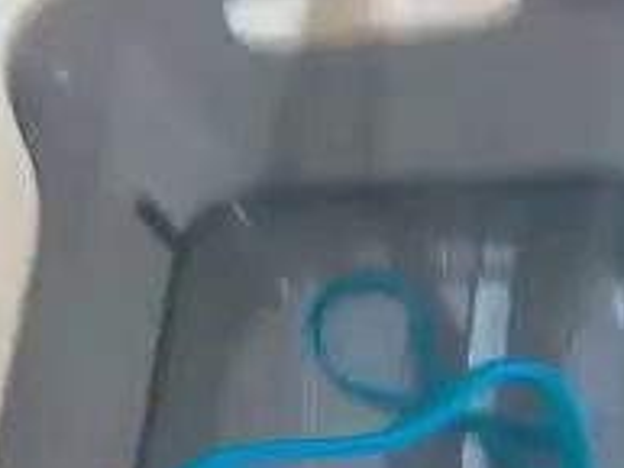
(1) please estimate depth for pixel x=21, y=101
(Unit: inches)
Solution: about 8.7 inches
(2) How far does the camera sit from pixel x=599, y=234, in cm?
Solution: about 25.3 centimetres
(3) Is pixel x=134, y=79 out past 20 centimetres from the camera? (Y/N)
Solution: Y
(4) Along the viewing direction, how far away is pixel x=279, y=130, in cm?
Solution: about 25.9 centimetres
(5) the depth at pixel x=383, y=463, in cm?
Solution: about 24.0 centimetres
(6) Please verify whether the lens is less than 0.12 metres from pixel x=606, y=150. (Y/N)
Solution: N
